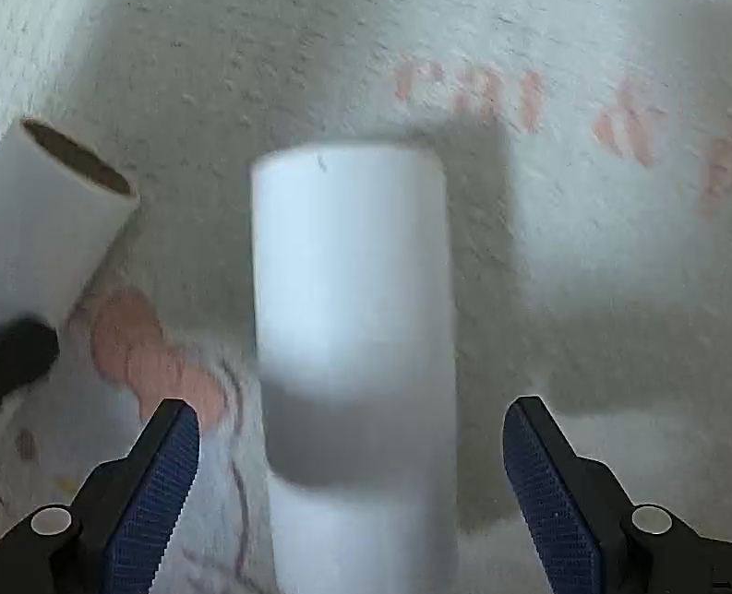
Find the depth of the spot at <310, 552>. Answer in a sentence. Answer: The spot at <310, 552> is at a depth of 0.114 m.
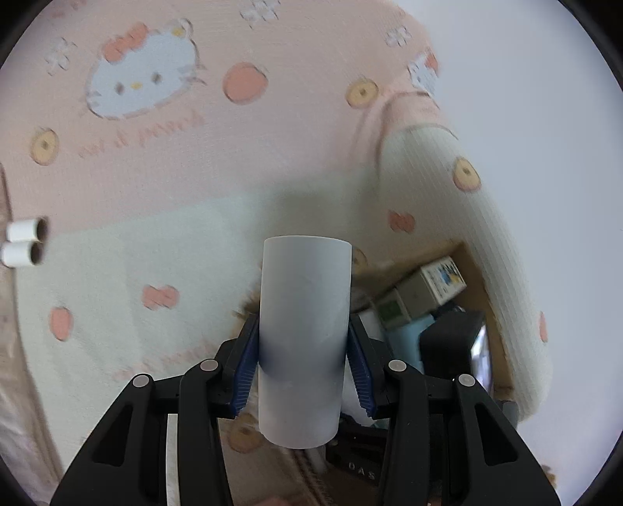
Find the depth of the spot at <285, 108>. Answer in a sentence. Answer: The spot at <285, 108> is at a depth of 0.332 m.
